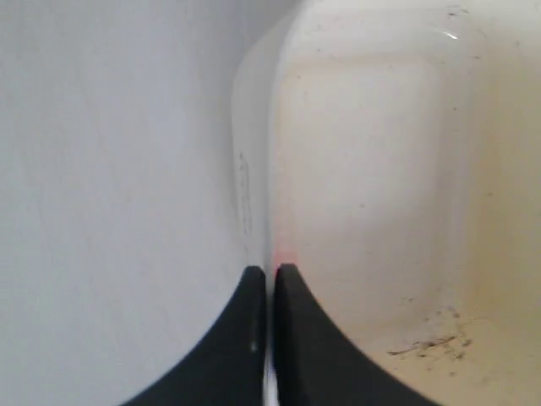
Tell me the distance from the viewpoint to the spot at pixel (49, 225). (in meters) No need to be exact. Maybe 0.29 m.
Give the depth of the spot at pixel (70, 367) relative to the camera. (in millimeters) Approximately 292 mm.
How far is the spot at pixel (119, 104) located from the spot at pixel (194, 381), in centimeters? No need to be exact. Just about 26 cm.
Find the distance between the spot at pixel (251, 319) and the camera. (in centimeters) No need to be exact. Close to 9 cm.
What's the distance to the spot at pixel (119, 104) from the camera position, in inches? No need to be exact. 11 in or so.
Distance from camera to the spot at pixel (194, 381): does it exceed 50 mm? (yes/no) Yes
